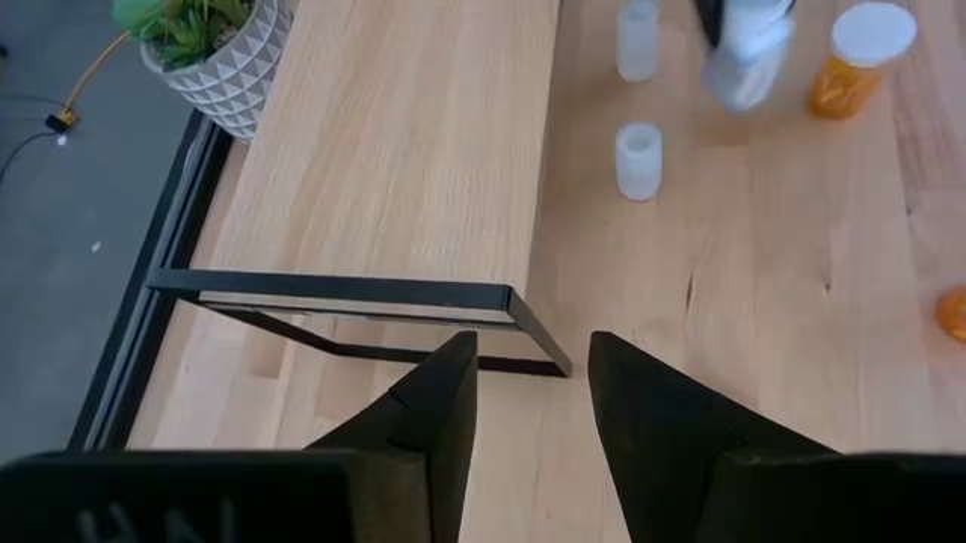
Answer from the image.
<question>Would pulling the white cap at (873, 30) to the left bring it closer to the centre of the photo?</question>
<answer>yes</answer>
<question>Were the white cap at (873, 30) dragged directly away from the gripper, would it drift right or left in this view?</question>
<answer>right</answer>
